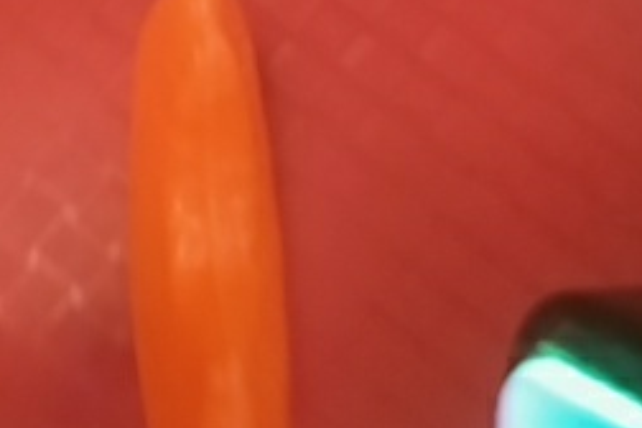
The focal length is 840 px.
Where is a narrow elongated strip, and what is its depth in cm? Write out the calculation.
Pixel: (210, 248)
Edge pixels: (131, 257), (283, 250)
Apparent span = sqrt((283 - 131)^2 + (257 - 250)^2) = 152 px
Actual span ≈ 2.0 cm
Distance from the camera = focal length * actual span / apparent span = 840 * 2.0 / 152 = 11.1 cm
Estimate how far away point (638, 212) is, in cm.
12.5
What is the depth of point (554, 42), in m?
0.130
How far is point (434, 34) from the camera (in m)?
0.131
